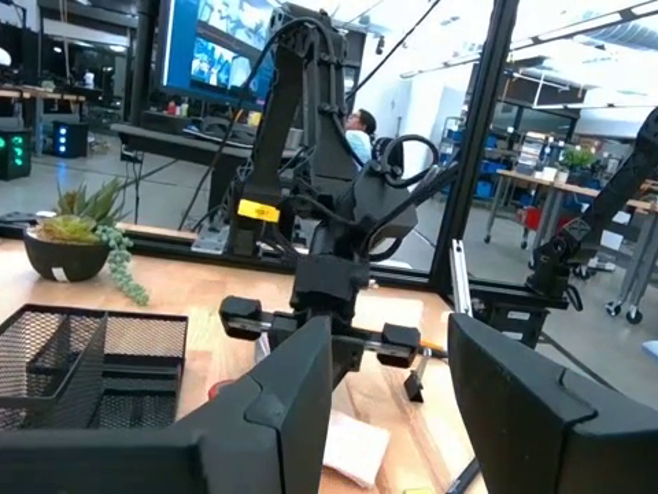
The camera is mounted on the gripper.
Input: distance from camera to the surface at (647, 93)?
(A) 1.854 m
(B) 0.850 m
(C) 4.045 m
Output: (C) 4.045 m
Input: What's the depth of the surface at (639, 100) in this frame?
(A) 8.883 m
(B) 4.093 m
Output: (B) 4.093 m
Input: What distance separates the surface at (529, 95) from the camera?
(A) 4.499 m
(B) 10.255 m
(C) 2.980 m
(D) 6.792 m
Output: (A) 4.499 m
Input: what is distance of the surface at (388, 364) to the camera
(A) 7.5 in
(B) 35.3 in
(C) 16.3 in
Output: (C) 16.3 in
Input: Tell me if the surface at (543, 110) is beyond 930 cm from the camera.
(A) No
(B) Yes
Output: (A) No
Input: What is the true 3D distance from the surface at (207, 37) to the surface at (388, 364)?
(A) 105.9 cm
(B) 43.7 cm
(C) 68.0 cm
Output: (A) 105.9 cm
